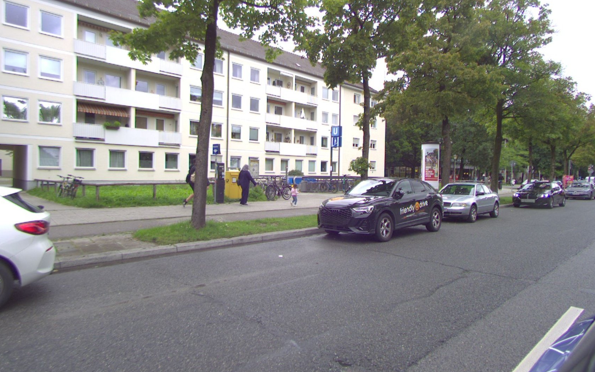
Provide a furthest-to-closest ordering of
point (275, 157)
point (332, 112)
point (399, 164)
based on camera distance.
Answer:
point (399, 164)
point (332, 112)
point (275, 157)

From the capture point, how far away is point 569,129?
26.6m

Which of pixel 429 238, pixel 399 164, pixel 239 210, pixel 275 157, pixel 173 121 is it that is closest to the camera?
pixel 429 238

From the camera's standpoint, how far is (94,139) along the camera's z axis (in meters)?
24.7

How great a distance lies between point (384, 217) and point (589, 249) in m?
4.18

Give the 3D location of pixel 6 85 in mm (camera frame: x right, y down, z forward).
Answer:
(-18541, -6110, 21128)

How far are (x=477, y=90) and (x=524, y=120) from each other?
7.52m

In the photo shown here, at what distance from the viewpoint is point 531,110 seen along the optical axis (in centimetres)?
2242

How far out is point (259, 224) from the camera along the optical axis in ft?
32.6

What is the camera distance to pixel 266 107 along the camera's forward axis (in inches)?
1660

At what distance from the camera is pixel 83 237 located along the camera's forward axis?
24.6 feet

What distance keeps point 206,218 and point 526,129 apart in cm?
2715

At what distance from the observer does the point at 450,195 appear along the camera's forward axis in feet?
43.3

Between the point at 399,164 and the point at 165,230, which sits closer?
the point at 165,230

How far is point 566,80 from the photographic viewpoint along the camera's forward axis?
21.8m

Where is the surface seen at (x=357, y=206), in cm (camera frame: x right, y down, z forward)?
(142, 47, 840)

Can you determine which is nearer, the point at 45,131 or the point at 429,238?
the point at 429,238

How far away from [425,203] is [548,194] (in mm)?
13834

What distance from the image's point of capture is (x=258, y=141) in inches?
1408

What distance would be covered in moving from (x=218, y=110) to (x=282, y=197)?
17.1m

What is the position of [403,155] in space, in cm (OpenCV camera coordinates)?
(1926, -529, 6436)

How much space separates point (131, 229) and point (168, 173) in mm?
21713
